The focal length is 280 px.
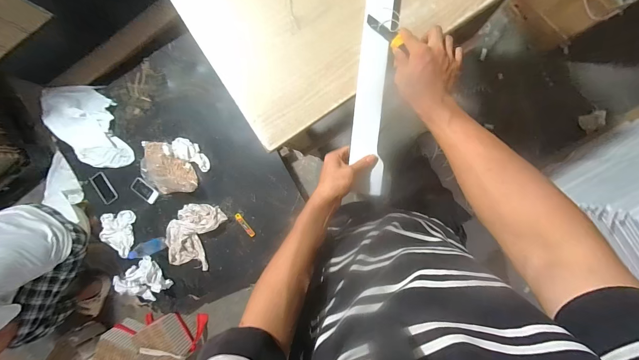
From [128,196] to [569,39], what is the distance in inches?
84.18

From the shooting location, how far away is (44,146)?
1.534 meters

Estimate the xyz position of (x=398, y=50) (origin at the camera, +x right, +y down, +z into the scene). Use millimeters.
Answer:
(134, -219, 472)

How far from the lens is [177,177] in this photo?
1370mm

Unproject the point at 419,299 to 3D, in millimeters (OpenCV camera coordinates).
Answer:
(99, 119, 277)

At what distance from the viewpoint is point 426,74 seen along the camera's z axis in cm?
42.0

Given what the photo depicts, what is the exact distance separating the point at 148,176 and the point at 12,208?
54.7 centimetres

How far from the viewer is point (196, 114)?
4.574ft

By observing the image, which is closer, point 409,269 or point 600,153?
point 409,269

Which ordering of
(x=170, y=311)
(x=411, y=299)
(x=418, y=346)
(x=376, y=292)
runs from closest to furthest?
(x=418, y=346)
(x=411, y=299)
(x=376, y=292)
(x=170, y=311)

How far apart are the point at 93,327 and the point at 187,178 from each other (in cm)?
91.7

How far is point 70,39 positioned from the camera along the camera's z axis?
4.494ft

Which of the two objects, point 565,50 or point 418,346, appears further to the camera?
point 565,50

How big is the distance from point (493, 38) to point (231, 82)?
1.291m

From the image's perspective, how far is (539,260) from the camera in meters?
0.277

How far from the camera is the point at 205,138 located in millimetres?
1389

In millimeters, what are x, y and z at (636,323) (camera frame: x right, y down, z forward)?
(235, 106, 206)

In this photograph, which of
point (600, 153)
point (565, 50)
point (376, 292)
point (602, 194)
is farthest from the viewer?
point (565, 50)

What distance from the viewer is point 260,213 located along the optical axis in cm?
137.9

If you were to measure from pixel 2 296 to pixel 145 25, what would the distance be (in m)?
1.270

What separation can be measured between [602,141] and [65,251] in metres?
2.251

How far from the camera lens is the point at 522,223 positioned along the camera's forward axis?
0.963 ft
